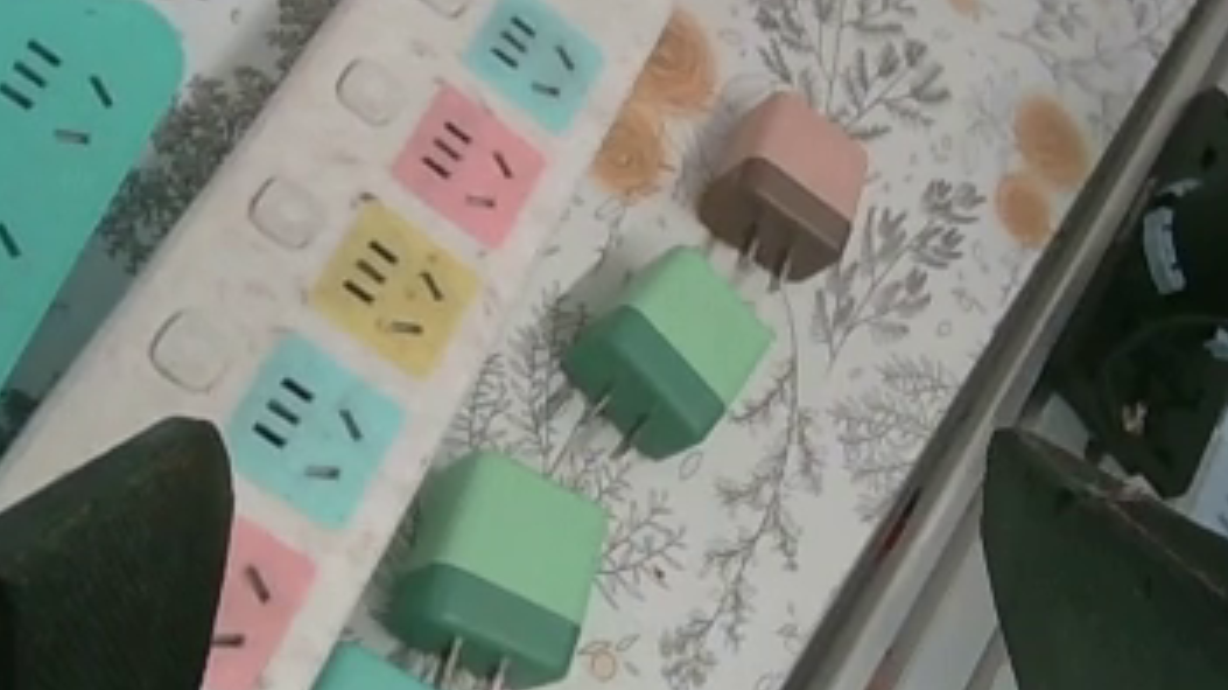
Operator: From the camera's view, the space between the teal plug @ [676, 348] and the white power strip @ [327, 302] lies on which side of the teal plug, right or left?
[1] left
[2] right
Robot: 1
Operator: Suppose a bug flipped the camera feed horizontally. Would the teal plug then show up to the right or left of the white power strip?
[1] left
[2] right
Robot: 1
